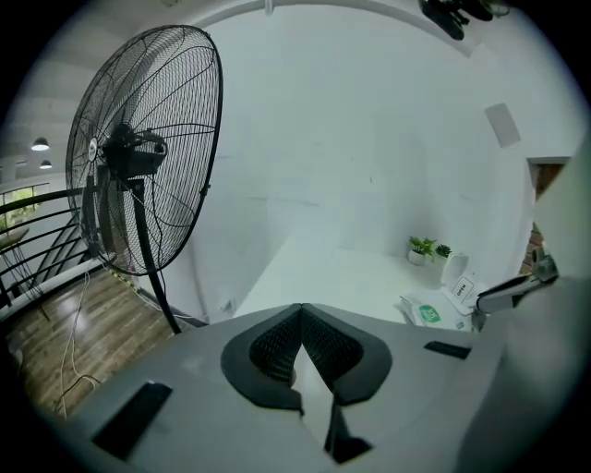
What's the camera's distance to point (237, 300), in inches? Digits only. 24.3
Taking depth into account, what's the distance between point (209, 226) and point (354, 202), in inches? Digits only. 22.3
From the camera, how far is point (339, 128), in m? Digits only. 0.380
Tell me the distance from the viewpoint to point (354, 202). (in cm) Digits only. 43.8
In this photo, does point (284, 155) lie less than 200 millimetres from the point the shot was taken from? no
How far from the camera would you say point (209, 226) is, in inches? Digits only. 20.7
